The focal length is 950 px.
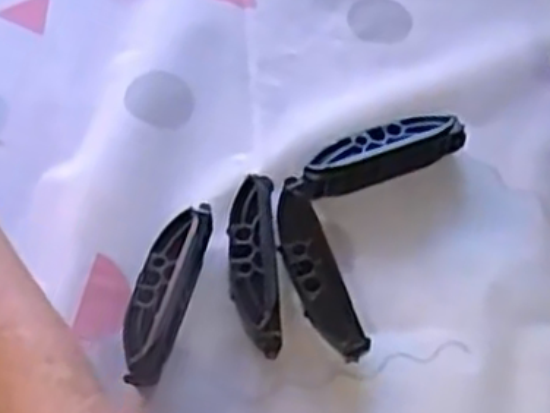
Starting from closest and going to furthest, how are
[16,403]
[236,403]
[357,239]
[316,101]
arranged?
[16,403] → [236,403] → [357,239] → [316,101]

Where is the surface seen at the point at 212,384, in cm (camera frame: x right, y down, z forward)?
(-2.4, 7.0, 36.8)

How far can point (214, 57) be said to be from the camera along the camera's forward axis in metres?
0.46

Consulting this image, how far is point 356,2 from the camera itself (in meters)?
0.48

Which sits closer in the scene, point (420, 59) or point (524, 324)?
point (524, 324)

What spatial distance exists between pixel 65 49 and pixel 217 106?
7.9 centimetres

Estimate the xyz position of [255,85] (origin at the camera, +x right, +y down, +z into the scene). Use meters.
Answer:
(-0.009, -0.057, 0.453)

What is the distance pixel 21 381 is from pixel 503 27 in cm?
33.3

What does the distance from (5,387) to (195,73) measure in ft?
0.80

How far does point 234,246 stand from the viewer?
1.263 feet

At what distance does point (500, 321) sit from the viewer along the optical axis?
0.39m

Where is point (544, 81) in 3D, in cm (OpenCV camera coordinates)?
(13.1, -6.1, 46.4)

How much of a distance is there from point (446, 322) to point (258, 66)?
15.6 centimetres

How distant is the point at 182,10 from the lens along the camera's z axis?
46.9 cm

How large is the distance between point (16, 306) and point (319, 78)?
241 mm

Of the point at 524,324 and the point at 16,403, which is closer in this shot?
the point at 16,403

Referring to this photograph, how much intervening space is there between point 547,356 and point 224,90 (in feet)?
0.62

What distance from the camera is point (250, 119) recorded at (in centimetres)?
44.1

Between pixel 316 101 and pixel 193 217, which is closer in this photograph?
pixel 193 217

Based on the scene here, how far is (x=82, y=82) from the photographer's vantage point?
0.44 meters

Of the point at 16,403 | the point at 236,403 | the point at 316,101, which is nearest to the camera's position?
the point at 16,403

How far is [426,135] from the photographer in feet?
1.39

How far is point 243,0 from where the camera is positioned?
475 mm
